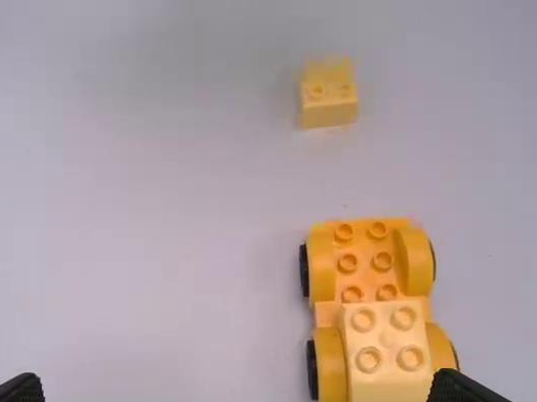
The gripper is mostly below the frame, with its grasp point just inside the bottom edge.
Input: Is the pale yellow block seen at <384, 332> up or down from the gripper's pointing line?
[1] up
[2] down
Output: [2] down
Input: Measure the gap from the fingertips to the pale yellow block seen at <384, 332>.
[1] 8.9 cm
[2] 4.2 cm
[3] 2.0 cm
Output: [1] 8.9 cm
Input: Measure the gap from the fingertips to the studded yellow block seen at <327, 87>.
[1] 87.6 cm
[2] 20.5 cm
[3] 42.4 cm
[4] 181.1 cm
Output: [2] 20.5 cm
